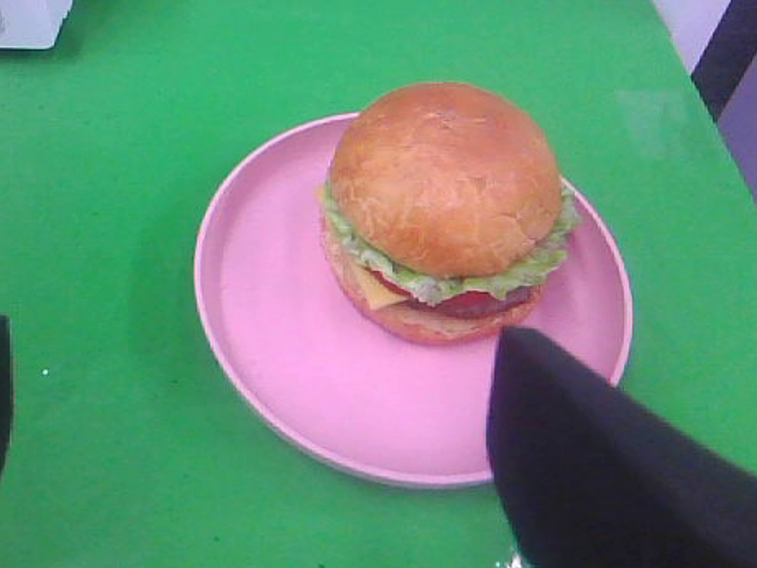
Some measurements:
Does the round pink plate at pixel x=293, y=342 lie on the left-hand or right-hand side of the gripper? right
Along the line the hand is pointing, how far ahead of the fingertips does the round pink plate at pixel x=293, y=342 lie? 227 mm
